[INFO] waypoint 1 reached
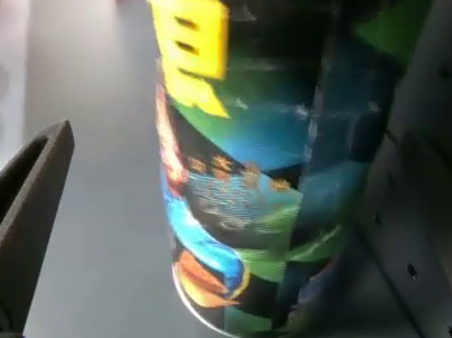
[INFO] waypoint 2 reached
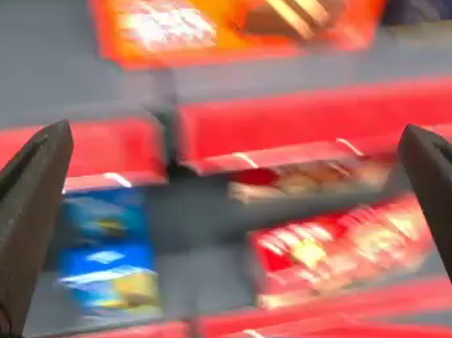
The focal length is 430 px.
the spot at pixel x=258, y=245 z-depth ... 523 mm.
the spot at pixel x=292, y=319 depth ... 589 mm.
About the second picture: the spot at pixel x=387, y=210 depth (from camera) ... 551 mm.
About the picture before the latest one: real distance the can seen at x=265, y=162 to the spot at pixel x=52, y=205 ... 54 mm.
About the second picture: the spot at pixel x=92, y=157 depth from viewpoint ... 263 mm.
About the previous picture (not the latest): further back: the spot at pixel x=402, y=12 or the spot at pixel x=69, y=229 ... The spot at pixel x=69, y=229.
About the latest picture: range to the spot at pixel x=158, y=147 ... 268 mm.
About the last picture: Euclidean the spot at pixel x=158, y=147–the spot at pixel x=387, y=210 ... 381 mm.
